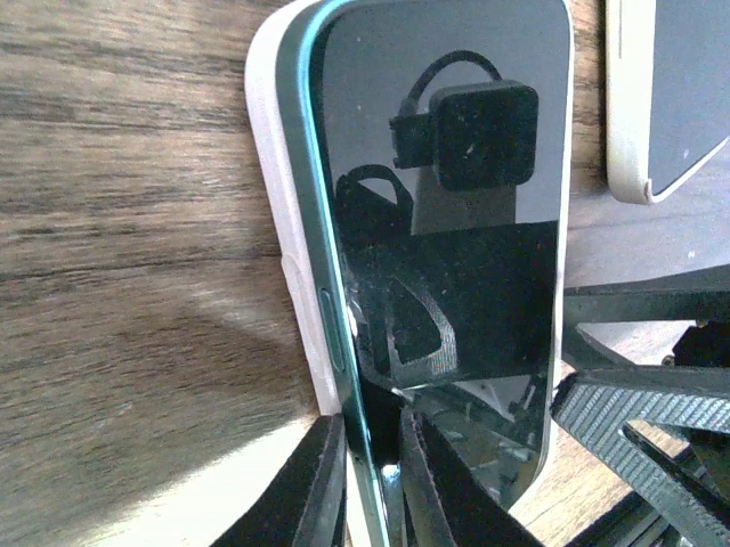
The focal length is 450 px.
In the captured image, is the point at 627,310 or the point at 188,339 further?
the point at 627,310

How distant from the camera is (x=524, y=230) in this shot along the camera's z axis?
0.357 ft

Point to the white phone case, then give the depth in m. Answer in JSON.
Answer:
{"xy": [286, 217], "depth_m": 0.080}

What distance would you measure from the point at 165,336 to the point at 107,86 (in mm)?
41

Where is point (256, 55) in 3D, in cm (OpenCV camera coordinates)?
(-1.8, -3.5, 7.0)

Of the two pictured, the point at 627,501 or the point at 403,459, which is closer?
the point at 403,459

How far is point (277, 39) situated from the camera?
0.07 metres

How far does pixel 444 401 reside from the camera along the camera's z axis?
0.340ft

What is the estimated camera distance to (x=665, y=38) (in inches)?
4.62

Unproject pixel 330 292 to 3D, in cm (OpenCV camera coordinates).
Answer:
(-0.7, 0.3, 8.4)

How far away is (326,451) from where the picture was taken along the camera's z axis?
7.4 cm

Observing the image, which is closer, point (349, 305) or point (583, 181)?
point (349, 305)

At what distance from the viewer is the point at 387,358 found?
92 millimetres

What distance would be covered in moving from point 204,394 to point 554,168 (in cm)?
9.4

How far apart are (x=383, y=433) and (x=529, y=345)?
0.163ft

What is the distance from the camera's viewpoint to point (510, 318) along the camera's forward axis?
112 millimetres

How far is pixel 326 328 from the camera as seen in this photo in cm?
8.7

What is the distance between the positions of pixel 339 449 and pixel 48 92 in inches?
2.83
